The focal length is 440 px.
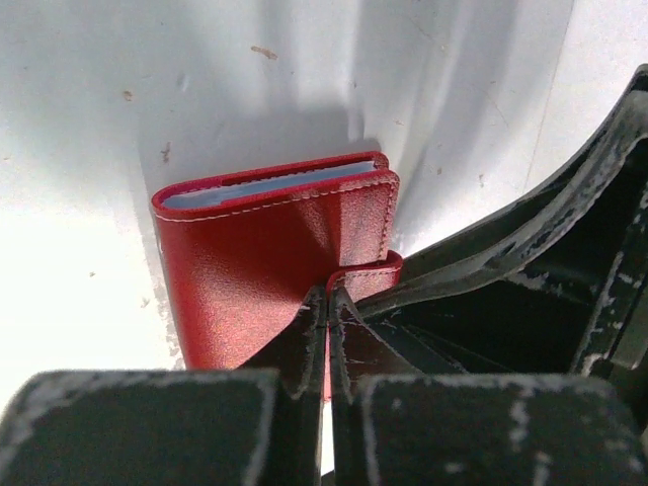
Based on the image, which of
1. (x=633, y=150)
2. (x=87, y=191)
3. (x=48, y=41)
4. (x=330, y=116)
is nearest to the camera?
(x=633, y=150)

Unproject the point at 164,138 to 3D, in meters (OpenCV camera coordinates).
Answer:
(-0.042, -0.028, 0.116)

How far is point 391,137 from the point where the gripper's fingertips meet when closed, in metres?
0.06

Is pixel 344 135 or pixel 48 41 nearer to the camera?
pixel 48 41

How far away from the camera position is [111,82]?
0.340ft

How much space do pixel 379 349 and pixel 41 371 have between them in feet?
0.36

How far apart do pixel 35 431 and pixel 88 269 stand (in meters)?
0.10

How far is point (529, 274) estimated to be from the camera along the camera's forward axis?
0.10m

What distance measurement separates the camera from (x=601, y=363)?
9.1 centimetres

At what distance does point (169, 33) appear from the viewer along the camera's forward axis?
0.10m

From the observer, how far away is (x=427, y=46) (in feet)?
0.45

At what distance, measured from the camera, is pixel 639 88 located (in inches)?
4.44

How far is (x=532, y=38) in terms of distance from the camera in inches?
6.12

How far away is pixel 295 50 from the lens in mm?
119

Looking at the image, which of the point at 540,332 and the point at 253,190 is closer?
the point at 540,332

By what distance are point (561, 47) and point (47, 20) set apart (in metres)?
0.17

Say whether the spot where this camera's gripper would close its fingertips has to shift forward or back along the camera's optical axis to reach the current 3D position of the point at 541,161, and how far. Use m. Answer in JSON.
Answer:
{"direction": "forward", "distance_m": 0.048}

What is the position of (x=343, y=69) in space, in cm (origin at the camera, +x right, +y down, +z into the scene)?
(0.6, -5.1, 12.9)

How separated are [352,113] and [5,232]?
0.331 ft

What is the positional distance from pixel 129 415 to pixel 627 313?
0.09 meters

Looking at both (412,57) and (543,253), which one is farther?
(412,57)

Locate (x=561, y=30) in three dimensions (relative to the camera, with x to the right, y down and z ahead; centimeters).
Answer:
(8.9, -8.0, 16.0)

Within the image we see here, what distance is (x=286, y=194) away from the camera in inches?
4.93

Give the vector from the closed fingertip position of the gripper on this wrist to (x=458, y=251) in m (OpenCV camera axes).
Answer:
(0.045, -0.016, 0.003)

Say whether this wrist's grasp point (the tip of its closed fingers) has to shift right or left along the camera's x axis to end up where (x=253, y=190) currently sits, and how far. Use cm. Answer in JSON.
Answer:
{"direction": "left", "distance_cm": 2.3}

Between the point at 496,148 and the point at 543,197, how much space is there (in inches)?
2.06

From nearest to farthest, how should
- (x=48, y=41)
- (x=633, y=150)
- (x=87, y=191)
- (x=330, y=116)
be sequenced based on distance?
1. (x=633, y=150)
2. (x=48, y=41)
3. (x=87, y=191)
4. (x=330, y=116)
